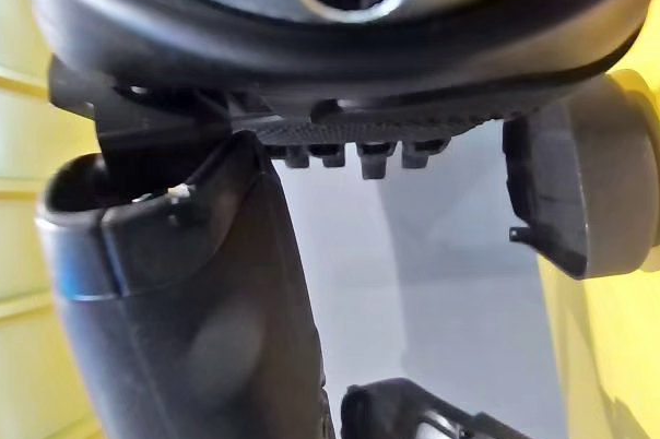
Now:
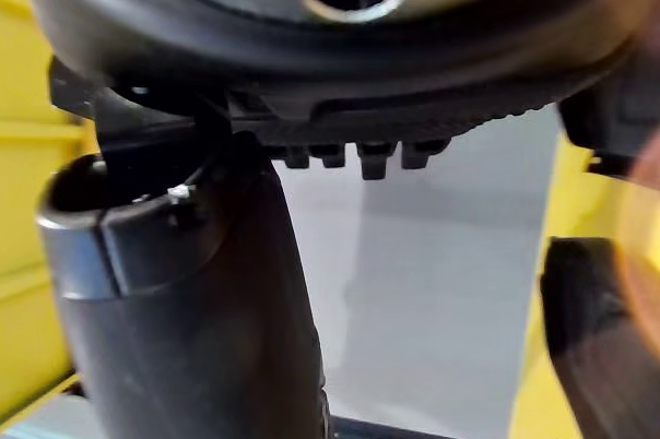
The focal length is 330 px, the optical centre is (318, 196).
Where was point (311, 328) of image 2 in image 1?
on the gripper
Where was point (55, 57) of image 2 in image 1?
on the gripper
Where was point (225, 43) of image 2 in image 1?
on the gripper
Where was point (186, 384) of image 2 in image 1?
moved
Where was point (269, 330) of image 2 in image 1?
on the gripper
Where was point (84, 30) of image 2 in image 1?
on the gripper
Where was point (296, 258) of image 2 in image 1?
on the gripper
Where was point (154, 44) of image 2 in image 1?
on the gripper
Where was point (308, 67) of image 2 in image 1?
on the gripper
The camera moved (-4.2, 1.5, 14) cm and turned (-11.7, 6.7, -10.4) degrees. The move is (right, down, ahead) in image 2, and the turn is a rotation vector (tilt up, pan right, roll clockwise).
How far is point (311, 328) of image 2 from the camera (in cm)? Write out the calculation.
Match in image 1: it moves with the camera, so can't triangulate
Depth by eye: about 8.6 cm
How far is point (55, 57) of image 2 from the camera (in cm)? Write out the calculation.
Match in image 1: it moves with the camera, so can't triangulate
Depth by eye: about 7.1 cm
